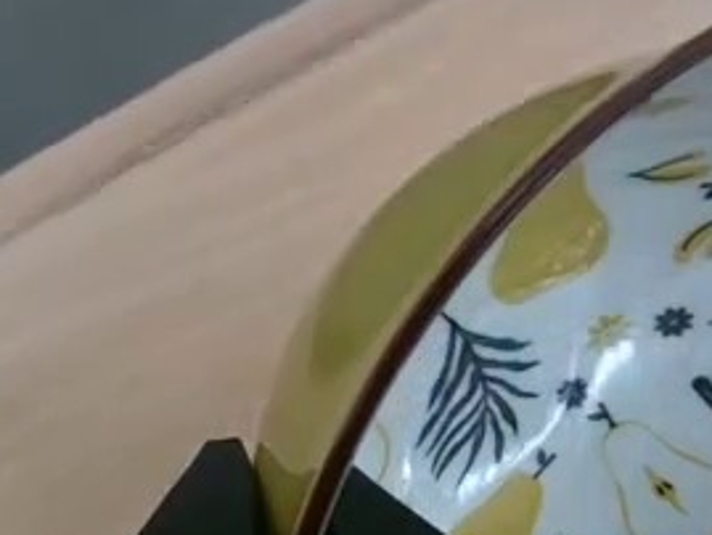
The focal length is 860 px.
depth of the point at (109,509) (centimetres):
17.5
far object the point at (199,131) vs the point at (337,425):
point at (199,131)
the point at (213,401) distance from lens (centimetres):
18.8
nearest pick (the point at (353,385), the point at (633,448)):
point at (353,385)
